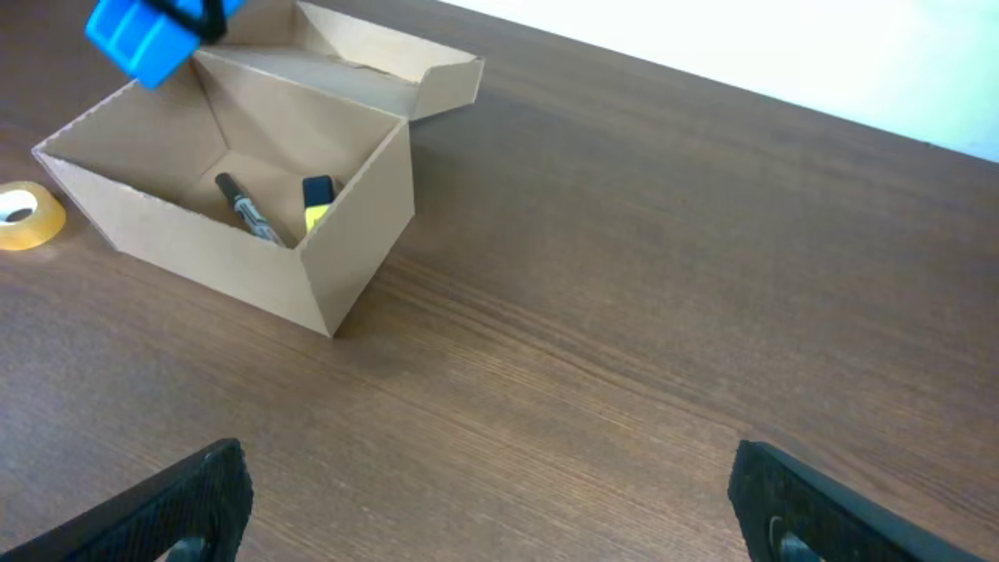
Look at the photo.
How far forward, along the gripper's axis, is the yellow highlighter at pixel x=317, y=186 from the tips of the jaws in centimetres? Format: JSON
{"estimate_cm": 34.5}
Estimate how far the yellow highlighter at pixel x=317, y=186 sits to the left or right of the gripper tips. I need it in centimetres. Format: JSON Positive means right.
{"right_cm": -15.1}
